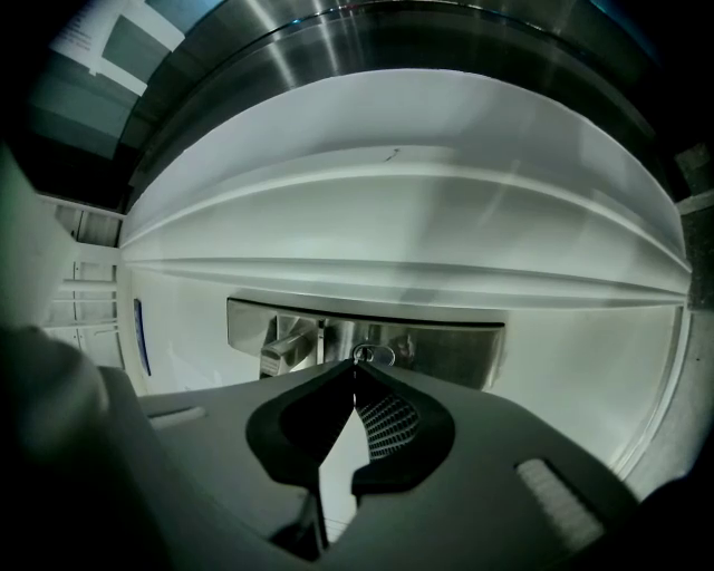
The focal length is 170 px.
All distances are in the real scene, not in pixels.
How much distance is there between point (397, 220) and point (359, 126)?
4.24 inches

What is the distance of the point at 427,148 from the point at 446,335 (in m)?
0.151

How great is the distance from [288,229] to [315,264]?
39 millimetres

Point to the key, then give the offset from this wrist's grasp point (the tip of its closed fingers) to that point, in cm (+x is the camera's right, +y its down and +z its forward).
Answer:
(375, 355), offset (2.5, 1.6, 4.5)

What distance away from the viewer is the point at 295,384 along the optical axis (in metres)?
0.070

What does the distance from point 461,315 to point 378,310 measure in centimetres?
7.5

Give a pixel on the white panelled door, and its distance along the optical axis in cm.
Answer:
(402,212), 11.0 cm

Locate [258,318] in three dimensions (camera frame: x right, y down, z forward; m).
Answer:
(-0.120, 0.044, 0.186)

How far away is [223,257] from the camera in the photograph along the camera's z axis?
0.162 metres

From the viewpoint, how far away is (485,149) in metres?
0.097

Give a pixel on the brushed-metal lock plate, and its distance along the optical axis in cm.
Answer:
(452, 348), 13.6 cm

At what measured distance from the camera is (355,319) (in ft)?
0.512

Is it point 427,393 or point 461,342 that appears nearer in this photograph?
point 427,393

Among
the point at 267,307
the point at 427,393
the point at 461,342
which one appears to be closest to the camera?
the point at 427,393

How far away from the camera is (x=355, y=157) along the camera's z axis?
109mm

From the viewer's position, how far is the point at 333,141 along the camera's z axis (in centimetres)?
13.2

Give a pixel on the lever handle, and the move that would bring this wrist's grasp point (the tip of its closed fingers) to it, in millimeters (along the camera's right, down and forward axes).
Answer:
(281,341), offset (-60, 0, 32)

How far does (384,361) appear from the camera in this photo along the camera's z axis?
0.491 ft

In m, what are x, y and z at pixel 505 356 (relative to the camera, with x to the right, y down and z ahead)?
(0.149, 0.074, 0.127)

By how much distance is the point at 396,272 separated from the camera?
122 millimetres

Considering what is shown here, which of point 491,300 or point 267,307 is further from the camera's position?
point 267,307
